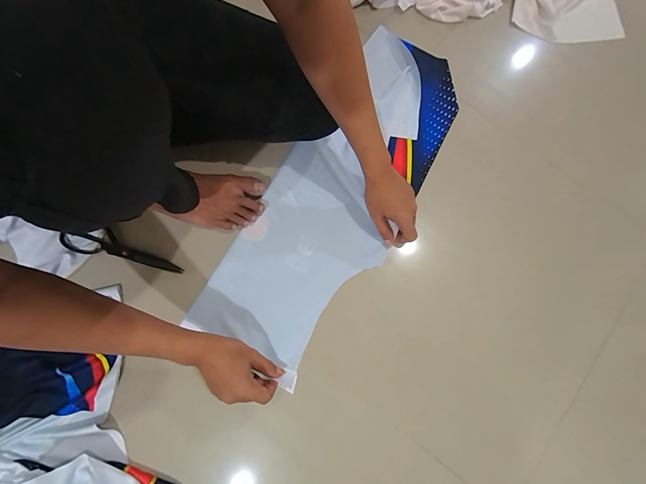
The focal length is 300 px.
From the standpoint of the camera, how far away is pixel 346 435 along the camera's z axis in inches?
20.76

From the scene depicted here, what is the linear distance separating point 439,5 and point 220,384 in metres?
0.86

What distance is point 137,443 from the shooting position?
485 millimetres

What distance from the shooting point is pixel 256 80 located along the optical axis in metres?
0.45

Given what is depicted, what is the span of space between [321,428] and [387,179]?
44.8cm

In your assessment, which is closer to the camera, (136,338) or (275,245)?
(136,338)

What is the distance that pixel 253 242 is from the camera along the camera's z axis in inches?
21.75

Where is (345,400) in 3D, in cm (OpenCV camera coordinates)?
(4.0, 28.4, 53.1)

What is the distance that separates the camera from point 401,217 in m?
0.51

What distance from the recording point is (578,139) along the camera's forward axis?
2.303 feet

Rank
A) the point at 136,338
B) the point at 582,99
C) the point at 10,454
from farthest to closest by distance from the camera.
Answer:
the point at 582,99 > the point at 10,454 > the point at 136,338

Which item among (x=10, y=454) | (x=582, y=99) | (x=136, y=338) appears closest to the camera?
(x=136, y=338)

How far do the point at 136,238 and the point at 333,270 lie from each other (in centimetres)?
36.4

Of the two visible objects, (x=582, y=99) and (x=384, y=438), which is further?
(x=582, y=99)

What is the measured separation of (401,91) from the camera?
0.62 metres

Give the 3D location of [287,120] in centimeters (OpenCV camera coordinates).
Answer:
(-5.6, -19.3, 47.1)

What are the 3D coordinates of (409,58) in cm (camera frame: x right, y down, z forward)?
(18.5, -39.1, 63.4)

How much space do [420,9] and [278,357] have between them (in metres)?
0.80

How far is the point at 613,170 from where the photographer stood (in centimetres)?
68.6

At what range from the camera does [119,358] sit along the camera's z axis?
49.8 centimetres

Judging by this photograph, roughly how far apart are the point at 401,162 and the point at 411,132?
0.229 ft

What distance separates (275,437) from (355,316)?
0.821 feet
